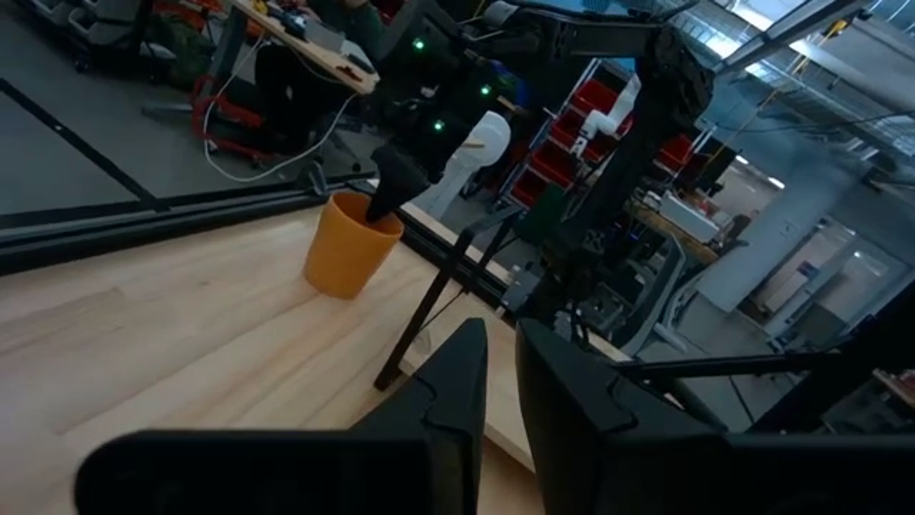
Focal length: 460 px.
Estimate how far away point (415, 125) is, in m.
0.49
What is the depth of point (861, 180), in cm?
421.4
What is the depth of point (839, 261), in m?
4.30
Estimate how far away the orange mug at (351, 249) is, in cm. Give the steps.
Actual size ≈ 7.8 cm
Opposite edges: (319, 226), (378, 268)
Size in the image = √((378 − 319)² + (268 − 226)²) = 72 px
Distance from the camera = focal length × actual size ÷ size in the image = 460 × 7.8 ÷ 72 = 49.8 cm
